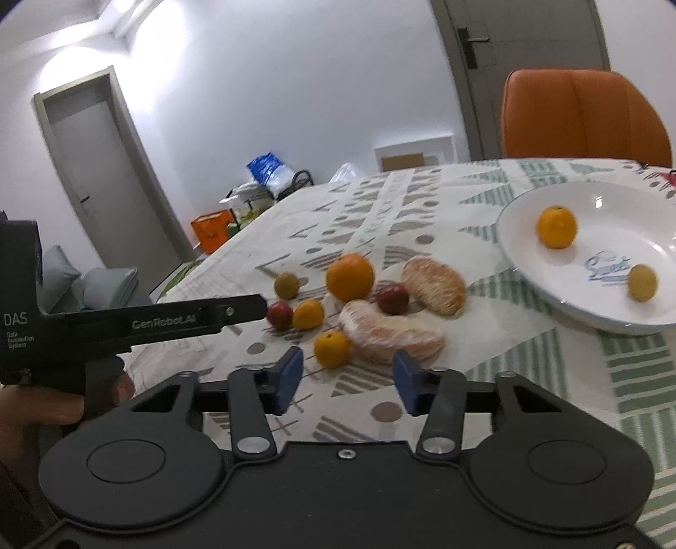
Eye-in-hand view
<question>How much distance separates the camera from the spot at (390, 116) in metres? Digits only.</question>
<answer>1.56</answer>
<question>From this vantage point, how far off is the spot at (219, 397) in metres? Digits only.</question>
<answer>0.08</answer>
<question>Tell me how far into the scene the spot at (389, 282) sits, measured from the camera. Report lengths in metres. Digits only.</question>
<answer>0.28</answer>
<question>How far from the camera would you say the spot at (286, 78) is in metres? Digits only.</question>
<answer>1.60</answer>
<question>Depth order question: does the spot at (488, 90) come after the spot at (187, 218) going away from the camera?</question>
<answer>no</answer>
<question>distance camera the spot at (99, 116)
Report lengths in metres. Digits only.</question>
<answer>1.77</answer>
